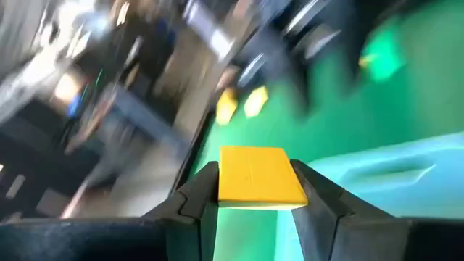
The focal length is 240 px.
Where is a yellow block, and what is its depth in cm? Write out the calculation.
Location: (259, 185)
Edges: (219, 176), (298, 179)
Apparent span = √((298 − 219)² + (179 − 176)²) = 79 px
True span ≈ 3.0 cm
Depth = focal length × true span / apparent span = 240 × 3.0 / 79 = 9.1 cm
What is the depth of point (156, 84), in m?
3.81
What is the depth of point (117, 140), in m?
3.52
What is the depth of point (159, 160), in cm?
296.6
